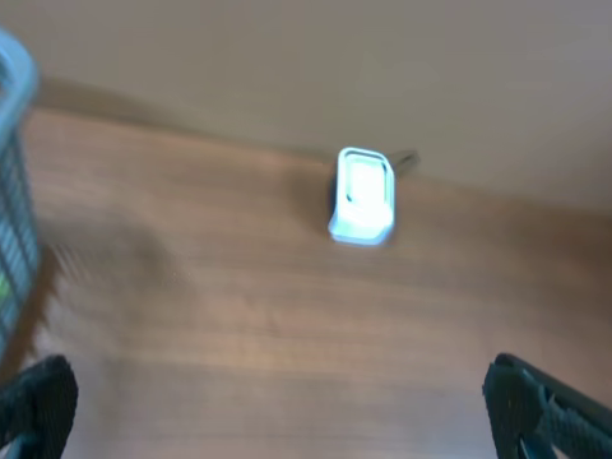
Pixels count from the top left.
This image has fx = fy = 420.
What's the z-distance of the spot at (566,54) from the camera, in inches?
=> 23.6 inches.
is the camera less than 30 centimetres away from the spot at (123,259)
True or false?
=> False.
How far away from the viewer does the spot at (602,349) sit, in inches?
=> 27.4 inches.
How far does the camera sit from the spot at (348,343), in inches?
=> 22.5 inches.
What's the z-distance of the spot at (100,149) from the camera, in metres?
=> 0.628 metres.
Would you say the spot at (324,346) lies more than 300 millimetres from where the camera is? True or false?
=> True.
